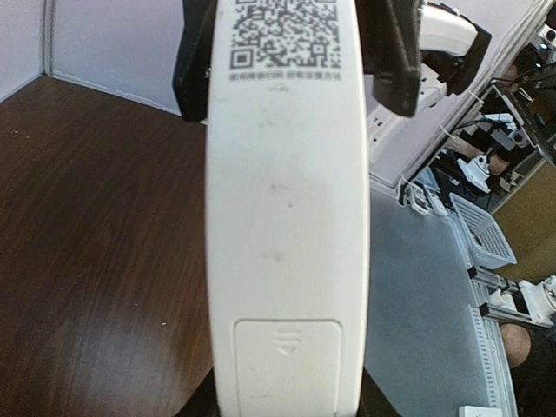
The range from the camera to the remote control at column 282, row 217 is 0.057 m.
The closed battery cover at column 287, row 348 sits 0.058 m from the camera.
The image puts the spot at pixel column 435, row 347 at a depth of 0.456 m.
Of the spot at pixel column 375, row 124 and the spot at pixel column 474, row 286, the more remote from the camera is the spot at pixel column 474, row 286.
Relative to the spot at pixel column 161, row 393, the spot at pixel column 410, row 367 is further back by 0.146 m.
The camera's distance to the spot at pixel column 165, row 391 comes out to 0.268 m.
Seen from the camera, the spot at pixel column 258, row 142 lies at a depth of 0.057 m.
